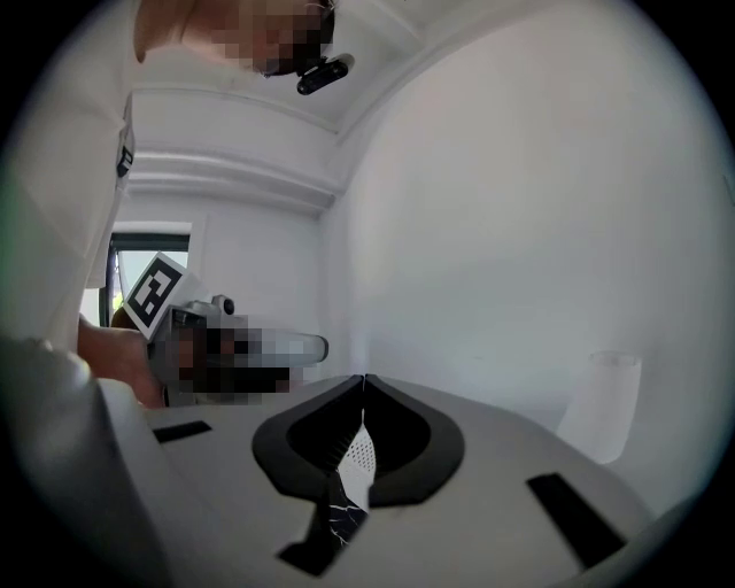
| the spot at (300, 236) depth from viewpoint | 143.3 cm. |
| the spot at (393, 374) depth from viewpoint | 80.8 cm. |
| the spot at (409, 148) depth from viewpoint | 71.1 cm. |
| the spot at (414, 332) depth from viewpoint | 71.9 cm. |
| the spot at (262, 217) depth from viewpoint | 123.0 cm. |
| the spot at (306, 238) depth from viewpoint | 146.5 cm. |
